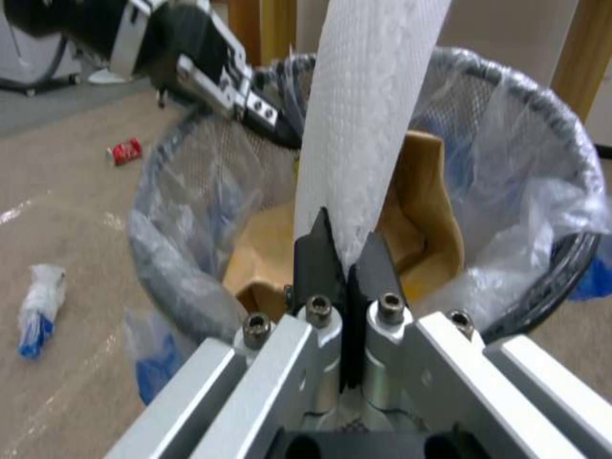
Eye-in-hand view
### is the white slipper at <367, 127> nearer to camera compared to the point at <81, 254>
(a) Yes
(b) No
a

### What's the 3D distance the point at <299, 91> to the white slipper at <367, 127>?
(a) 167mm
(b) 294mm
a

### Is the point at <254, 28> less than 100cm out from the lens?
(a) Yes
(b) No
b

